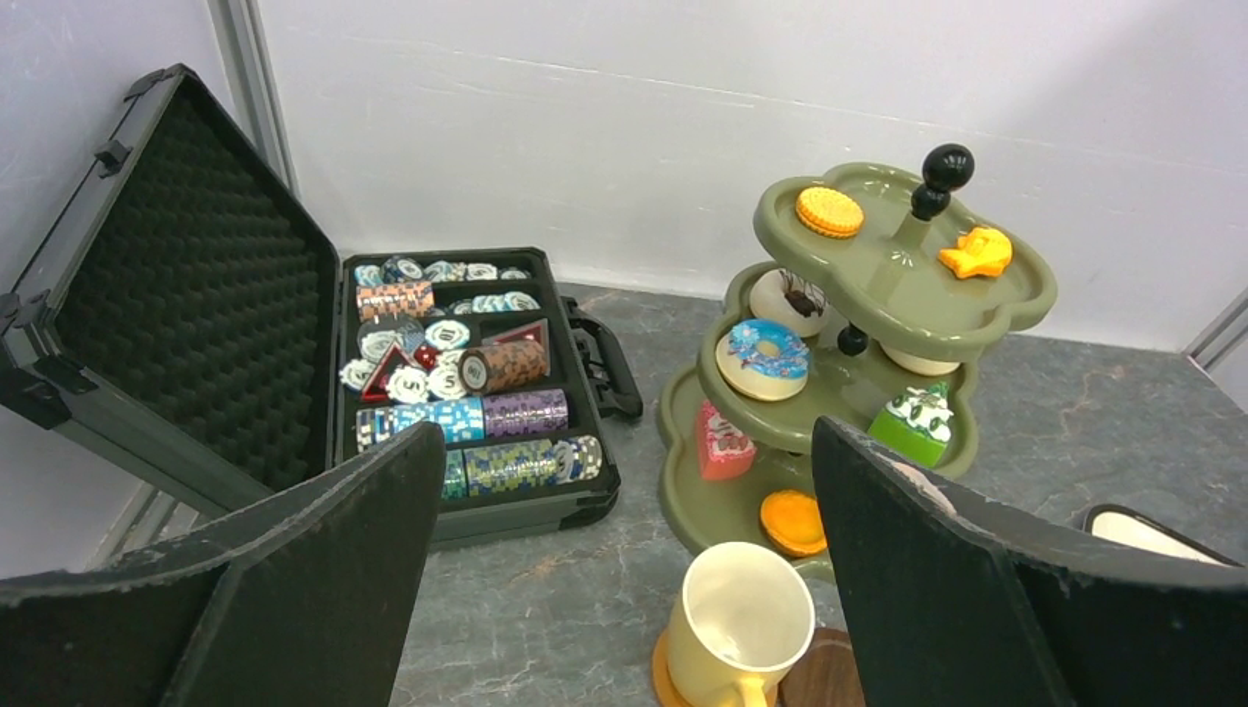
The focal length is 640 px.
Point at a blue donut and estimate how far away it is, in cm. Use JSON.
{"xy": [755, 332], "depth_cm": 47.2}
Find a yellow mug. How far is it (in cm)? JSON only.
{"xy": [742, 611], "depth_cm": 42.8}
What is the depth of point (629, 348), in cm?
69.0
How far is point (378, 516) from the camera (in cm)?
11.0
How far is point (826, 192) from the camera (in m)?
0.452
